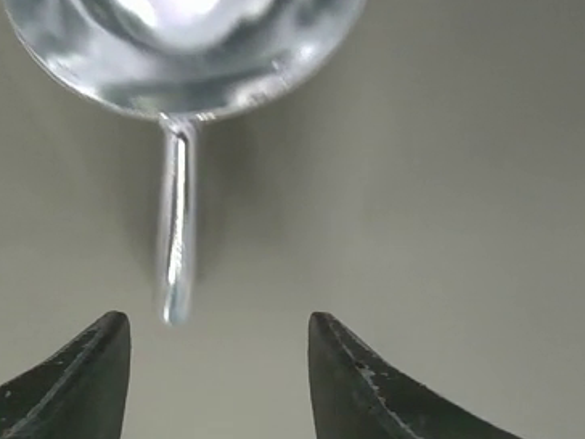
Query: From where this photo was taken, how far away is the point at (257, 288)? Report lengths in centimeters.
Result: 17.6 centimetres
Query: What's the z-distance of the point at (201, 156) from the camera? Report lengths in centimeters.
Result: 15.3 centimetres
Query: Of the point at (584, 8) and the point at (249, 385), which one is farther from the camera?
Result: The point at (249, 385)
